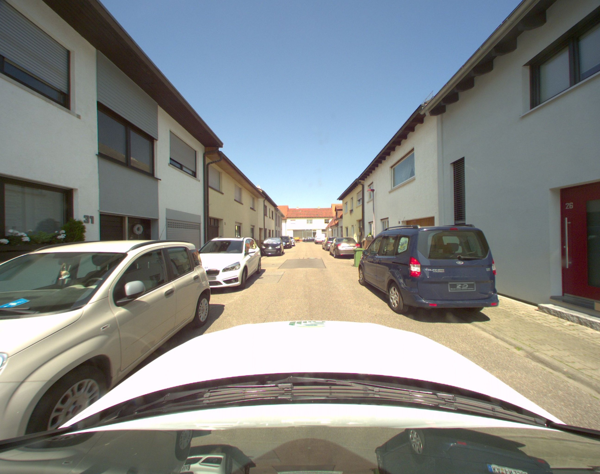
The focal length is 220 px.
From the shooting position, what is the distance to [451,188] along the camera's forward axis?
746 cm

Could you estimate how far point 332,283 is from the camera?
7134 mm

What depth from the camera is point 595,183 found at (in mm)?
3869

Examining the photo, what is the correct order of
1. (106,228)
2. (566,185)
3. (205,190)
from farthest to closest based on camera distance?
(205,190), (106,228), (566,185)

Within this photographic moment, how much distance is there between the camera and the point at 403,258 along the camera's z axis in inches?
169

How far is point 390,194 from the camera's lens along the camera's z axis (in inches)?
495

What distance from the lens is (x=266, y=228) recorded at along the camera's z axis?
2804cm

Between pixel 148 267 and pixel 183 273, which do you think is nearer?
pixel 183 273

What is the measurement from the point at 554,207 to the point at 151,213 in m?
10.1

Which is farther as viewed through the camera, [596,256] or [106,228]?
[106,228]

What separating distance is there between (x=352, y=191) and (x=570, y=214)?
1924 centimetres

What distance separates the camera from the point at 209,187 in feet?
37.6

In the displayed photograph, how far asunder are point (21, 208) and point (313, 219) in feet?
183

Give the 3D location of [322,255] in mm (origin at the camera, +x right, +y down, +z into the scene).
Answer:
(1435, 1514, 17430)

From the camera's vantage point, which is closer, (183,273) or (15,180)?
(183,273)

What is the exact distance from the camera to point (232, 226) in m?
15.0

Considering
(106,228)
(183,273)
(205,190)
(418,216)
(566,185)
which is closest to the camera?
(183,273)

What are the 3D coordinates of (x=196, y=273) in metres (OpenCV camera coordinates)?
(-1.85, 0.65, 3.84)

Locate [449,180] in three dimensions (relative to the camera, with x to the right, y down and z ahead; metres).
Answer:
(4.83, -1.81, 7.47)

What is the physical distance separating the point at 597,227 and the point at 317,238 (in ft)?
120

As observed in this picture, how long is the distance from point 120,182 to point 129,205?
64cm

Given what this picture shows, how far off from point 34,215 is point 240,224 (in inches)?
515

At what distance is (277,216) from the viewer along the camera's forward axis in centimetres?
3986
